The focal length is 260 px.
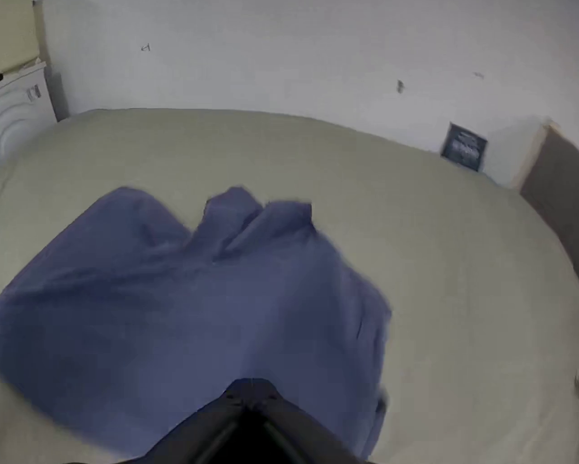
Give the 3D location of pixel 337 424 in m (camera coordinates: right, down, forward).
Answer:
(0.051, 0.176, 0.193)

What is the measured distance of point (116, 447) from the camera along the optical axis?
14.0 centimetres

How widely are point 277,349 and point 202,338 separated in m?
0.079

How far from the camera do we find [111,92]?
2.995 ft

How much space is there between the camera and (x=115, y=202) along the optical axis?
1.179 ft

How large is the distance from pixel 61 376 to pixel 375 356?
351mm

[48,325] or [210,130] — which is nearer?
[48,325]

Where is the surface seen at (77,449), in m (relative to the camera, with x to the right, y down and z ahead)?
(-0.202, 0.206, 0.124)

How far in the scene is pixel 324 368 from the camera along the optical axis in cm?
23.3

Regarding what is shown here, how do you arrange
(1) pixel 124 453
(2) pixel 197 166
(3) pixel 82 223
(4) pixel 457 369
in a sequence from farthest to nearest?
1. (2) pixel 197 166
2. (3) pixel 82 223
3. (4) pixel 457 369
4. (1) pixel 124 453

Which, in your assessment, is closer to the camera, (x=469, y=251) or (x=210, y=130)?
(x=469, y=251)

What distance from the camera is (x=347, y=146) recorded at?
0.687 metres

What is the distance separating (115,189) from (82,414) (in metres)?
0.406

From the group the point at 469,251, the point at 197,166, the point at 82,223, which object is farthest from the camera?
the point at 197,166

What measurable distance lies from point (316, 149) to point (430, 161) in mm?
392

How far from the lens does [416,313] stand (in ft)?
0.992

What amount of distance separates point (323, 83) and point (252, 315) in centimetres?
84.0

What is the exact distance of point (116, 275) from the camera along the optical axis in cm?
26.8

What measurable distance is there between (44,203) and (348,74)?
0.945 metres

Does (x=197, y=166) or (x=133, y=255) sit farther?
(x=197, y=166)

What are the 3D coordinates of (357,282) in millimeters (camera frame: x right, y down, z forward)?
(86, 62, 313)

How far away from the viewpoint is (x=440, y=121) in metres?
0.795

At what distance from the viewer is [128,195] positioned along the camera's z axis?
0.372 m
